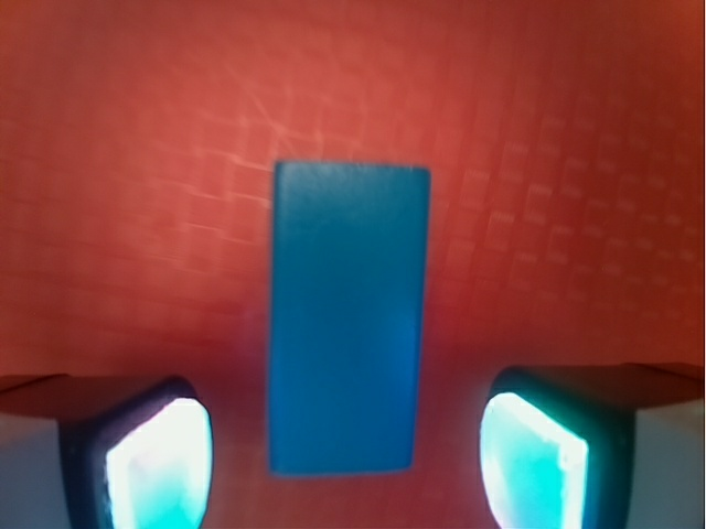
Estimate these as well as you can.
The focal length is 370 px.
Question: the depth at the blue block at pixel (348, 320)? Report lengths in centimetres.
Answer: 6.7

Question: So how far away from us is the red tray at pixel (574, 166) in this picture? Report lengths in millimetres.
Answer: 85

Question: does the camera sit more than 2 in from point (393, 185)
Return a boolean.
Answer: true

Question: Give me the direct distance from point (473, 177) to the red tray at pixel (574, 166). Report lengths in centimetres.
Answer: 2.6

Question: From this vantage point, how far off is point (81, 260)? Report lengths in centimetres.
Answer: 7.9

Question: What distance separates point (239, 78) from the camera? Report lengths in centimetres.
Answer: 7.8

